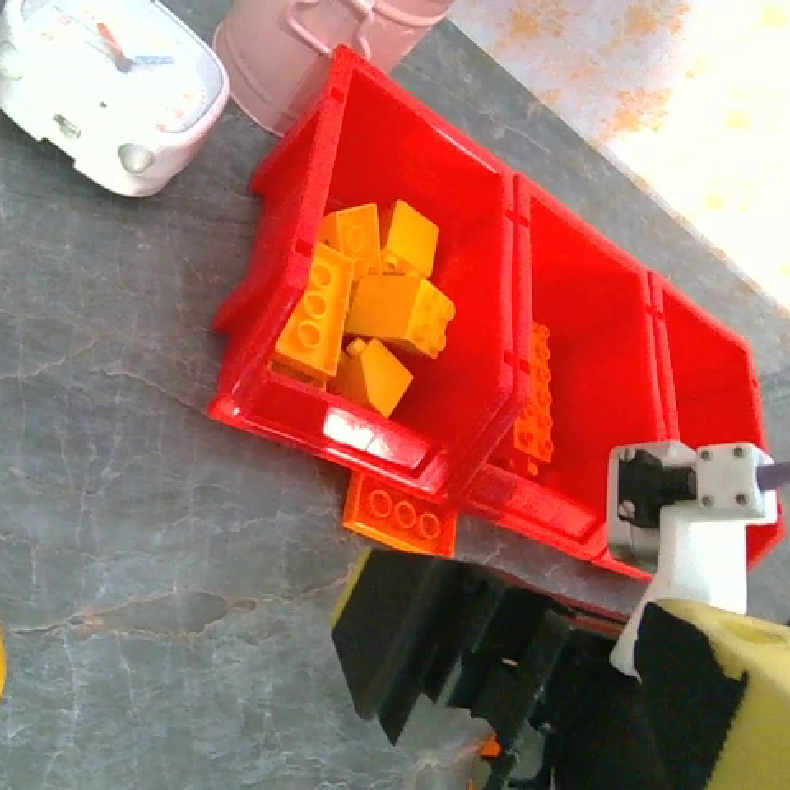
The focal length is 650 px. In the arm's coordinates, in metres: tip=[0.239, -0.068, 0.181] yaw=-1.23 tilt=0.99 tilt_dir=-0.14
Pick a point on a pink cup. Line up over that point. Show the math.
Pink cup: pixel (275, 45)
Spot straight below the gripper: (39, 649)
Gap right in the picture ≈ 0.062 m
Gap up in the picture ≈ 0.287 m
Picture right, in the arm's axes = (cos(yaw), sin(yaw)) = (cos(-1.23), sin(-1.23)) = (0.334, -0.942)
Picture up, in the arm's axes = (-sin(yaw), cos(yaw)) = (0.942, 0.334)
Move = gap right × picture right + gap up × picture up = 0.062 × (0.334, -0.942) + 0.287 × (0.942, 0.334) = (0.291, 0.037) m
New position = tip + move = (0.239, -0.068) + (0.291, 0.037) = (0.530, -0.031) m
Length of the move = √(0.291² + 0.037²) = 0.293 m
Already lined up (within 0.02 m)? 0.293 ≥ 0.02, so no
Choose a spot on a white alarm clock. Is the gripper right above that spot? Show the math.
White alarm clock: pixel (111, 81)
Spot straight below the gripper: (39, 649)
Gap right in the picture ≈ -0.011 m, after correcting for the viewing angle (in raw pixels, the point is right of the landing spot)
Gap up in the picture ≈ 0.228 m
Picture right, in the arm's axes = (cos(yaw), sin(yaw)) = (cos(-1.23), sin(-1.23)) = (0.334, -0.942)
Picture up, in the arm's axes = (-sin(yaw), cos(yaw)) = (0.942, 0.334)
Move = gap right × picture right + gap up × picture up = -0.011 × (0.334, -0.942) + 0.228 × (0.942, 0.334) = (0.211, 0.087) m
New position = tip + move = (0.239, -0.068) + (0.211, 0.087) = (0.450, 0.019) m
Length of the move = √(0.211² + 0.087²) = 0.228 m
Lined up (within 0.02 m)? 0.228 ≥ 0.02, so no
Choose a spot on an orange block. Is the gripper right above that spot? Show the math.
Orange block: pixel (382, 514)
Spot straight below the gripper: (39, 649)
Gap right in the picture ≈ 0.149 m
Gap up in the picture ≈ 0.063 m
Picture right, in the arm's axes = (cos(yaw), sin(yaw)) = (cos(-1.23), sin(-1.23)) = (0.334, -0.942)
Picture up, in the arm's axes = (-sin(yaw), cos(yaw)) = (0.942, 0.334)
Move = gap right × picture right + gap up × picture up = 0.149 × (0.334, -0.942) + 0.063 × (0.942, 0.334) = (0.109, -0.119) m
New position = tip + move = (0.239, -0.068) + (0.109, -0.119) = (0.348, -0.187) m
Length of the move = √(0.109² + (-0.119)²) = 0.161 m
Lined up (within 0.02 m)? 0.161 ≥ 0.02, so no
